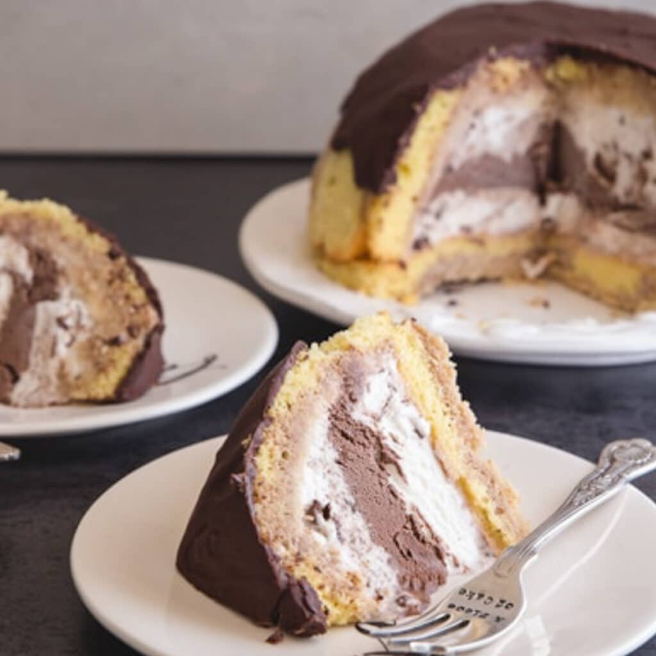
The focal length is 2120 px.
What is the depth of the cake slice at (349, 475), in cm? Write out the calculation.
Endpoints: (176, 567), (483, 431)
True size ~ 10.9 cm
Apparent size = sqrt((483 - 176)**2 + (567 - 431)**2) = 336 px
Distance from the camera = focal length * true size / apparent size = 2120 * 10.9 / 336 = 68.8 cm
